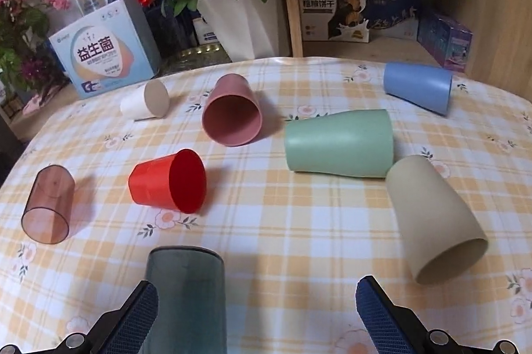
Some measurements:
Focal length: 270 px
- Does the red cup measure less than 9 cm from side to side?
- yes
